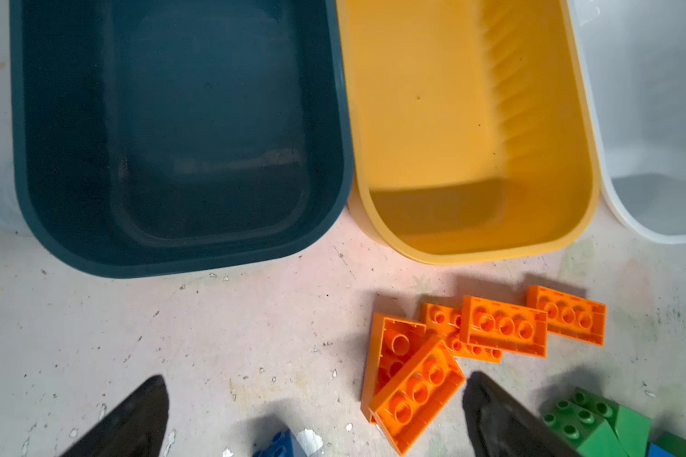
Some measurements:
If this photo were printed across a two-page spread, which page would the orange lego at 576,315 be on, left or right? right
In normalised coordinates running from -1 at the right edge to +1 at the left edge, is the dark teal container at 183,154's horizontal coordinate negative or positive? positive
